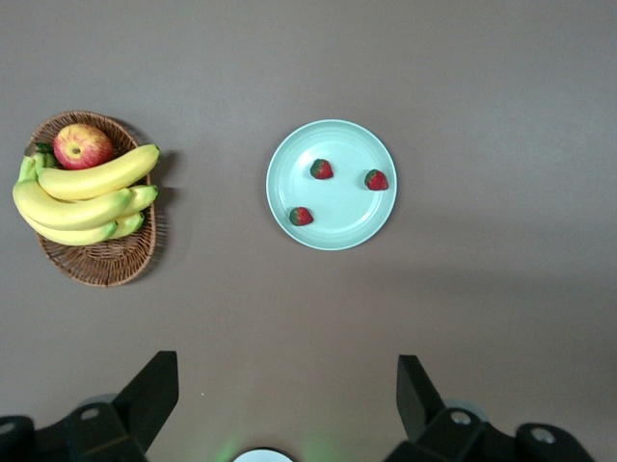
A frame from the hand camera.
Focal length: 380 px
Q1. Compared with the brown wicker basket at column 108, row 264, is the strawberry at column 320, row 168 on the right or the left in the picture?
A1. Right.

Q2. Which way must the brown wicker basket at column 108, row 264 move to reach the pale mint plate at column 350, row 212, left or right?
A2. Right.

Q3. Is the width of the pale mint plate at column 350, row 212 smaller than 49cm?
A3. Yes.

